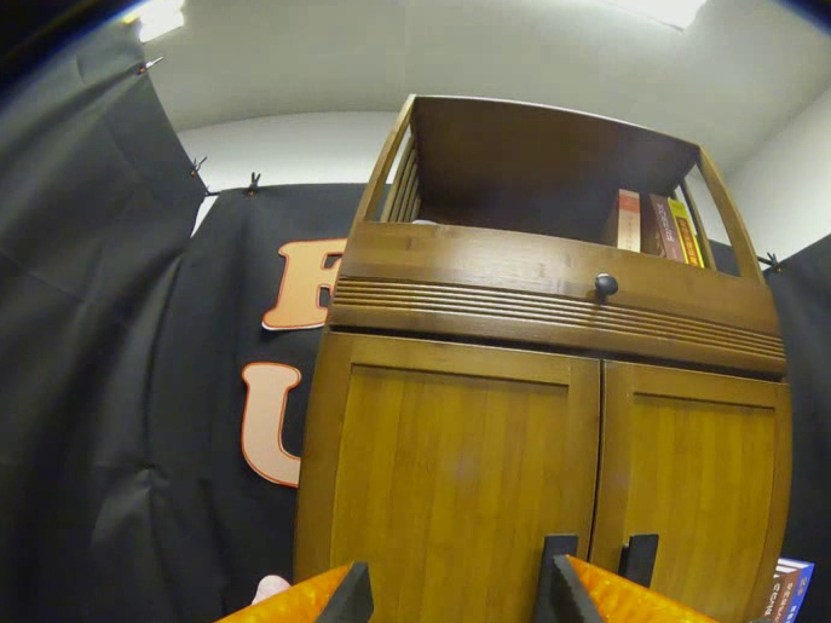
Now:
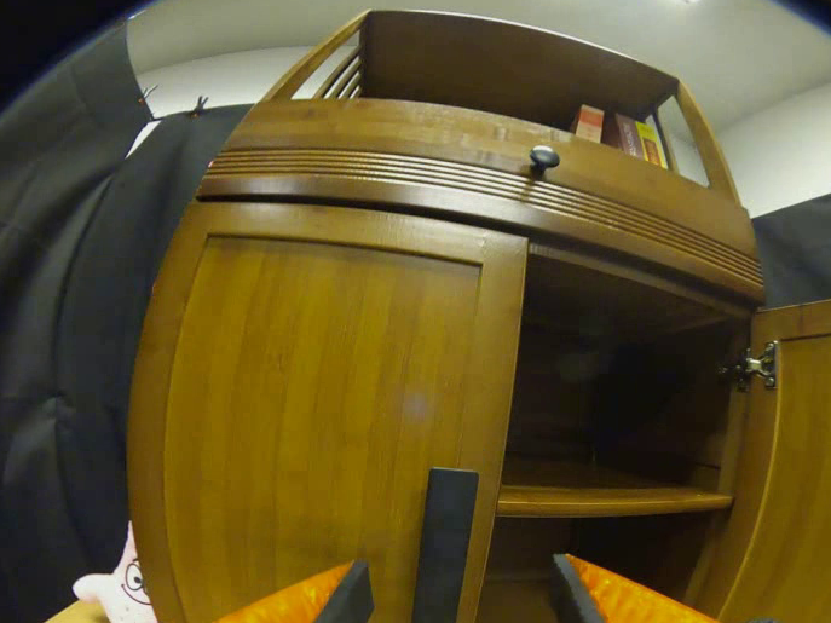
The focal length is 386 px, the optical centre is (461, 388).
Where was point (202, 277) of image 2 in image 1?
[353, 400]
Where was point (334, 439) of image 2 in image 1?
[471, 520]
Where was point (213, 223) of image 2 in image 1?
[354, 353]
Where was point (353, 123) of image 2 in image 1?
[448, 256]
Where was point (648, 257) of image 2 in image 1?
[690, 357]
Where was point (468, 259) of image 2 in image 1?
[558, 382]
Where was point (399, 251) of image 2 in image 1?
[507, 378]
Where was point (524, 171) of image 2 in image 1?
[590, 296]
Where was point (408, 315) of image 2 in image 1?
[519, 427]
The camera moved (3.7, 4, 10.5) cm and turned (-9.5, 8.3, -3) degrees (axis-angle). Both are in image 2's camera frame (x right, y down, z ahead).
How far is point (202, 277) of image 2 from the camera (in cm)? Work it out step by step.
In image 1: (353, 400)
Lens distortion: too large to triangulate
Estimated depth ≈ 22.2 cm
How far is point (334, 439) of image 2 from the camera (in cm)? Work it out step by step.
In image 1: (471, 520)
Lens distortion: too large to triangulate
Estimated depth ≈ 24.2 cm
